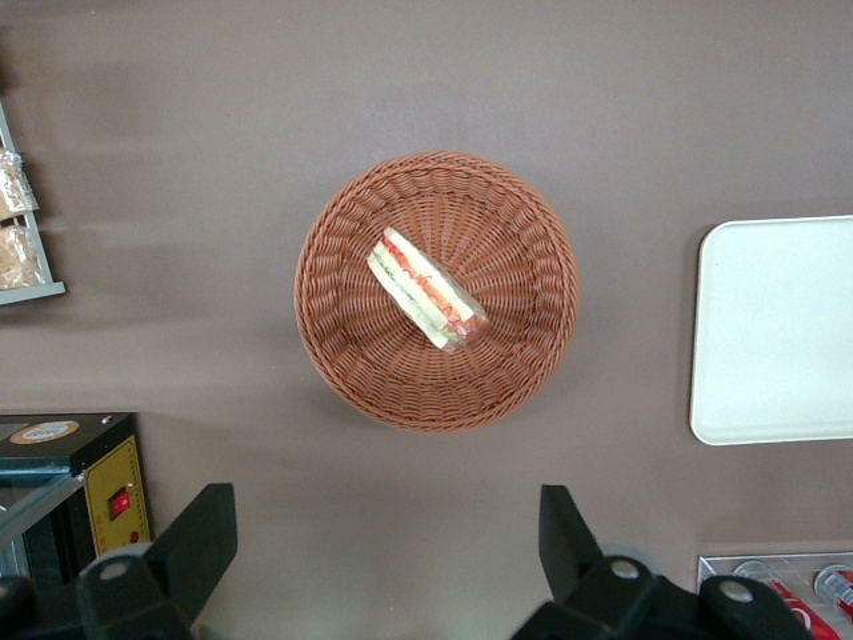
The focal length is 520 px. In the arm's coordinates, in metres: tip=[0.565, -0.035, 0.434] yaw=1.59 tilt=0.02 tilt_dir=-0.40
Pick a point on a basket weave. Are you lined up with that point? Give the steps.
Basket weave: pixel (463, 210)
Spot straight below the gripper: (417, 322)
Gap right in the image ≈ 0.049 m
Gap up in the image ≈ 0.104 m
Image right, in the arm's axes = (cos(yaw), sin(yaw)) = (cos(1.59), sin(1.59)) = (-0.019, 1.000)
Image up, in the arm's axes = (-sin(yaw), cos(yaw)) = (-1.000, -0.019)
Move = gap right · image right + gap up · image up = 0.049 · (-0.019, 1.000) + 0.104 · (-1.000, -0.019) = (-0.105, 0.047) m
Goal = tip + move = (0.565, -0.035) + (-0.105, 0.047) = (0.460, 0.012) m
Distance to move = √((-0.105)² + 0.047²) = 0.115 m
Lined up (within 0.02 m)? 0.115 ≥ 0.02, so no
